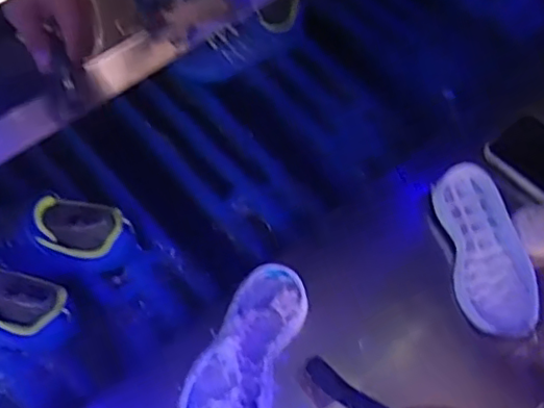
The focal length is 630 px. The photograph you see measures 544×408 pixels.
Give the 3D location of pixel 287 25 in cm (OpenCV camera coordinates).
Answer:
(1.7, -20.5, 72.8)

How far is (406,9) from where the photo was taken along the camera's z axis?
2.661ft

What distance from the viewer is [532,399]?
522mm

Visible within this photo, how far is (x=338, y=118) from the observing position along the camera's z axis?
724 mm

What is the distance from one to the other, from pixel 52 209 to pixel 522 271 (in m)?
0.42

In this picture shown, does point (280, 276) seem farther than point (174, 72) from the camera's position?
No

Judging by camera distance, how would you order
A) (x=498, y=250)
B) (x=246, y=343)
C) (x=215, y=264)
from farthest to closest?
(x=215, y=264), (x=498, y=250), (x=246, y=343)

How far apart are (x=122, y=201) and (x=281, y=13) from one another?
0.28 meters

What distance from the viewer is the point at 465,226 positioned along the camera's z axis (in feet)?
1.90

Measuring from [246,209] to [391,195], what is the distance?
14.8 centimetres

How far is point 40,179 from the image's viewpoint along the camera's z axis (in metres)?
0.66

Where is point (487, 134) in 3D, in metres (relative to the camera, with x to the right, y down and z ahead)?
(0.232, -0.075, 0.681)

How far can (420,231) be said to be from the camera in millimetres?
605

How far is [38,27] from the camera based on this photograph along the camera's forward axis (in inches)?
23.20

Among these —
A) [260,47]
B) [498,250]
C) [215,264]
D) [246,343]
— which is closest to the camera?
[246,343]

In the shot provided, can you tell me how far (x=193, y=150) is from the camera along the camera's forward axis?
0.70m

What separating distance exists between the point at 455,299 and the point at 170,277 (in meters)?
0.27

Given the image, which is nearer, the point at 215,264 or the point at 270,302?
the point at 270,302

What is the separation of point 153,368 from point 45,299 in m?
0.12

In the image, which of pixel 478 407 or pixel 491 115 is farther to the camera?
pixel 491 115

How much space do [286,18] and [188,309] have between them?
1.159 ft

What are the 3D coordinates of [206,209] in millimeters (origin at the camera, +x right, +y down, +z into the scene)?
(-69, 6, 663)

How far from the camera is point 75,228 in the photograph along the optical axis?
0.55 m
